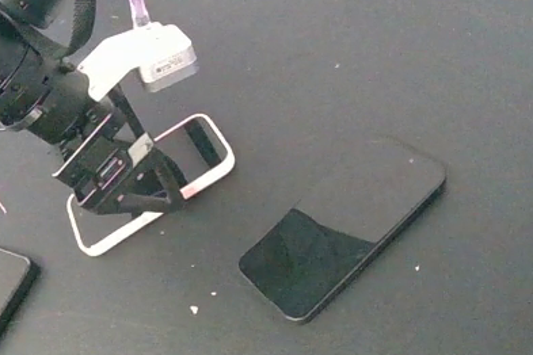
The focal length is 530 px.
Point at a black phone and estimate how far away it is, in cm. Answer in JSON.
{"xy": [377, 189], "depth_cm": 37.0}
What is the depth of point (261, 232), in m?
0.396
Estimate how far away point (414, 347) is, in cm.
30.9
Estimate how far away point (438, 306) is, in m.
0.315
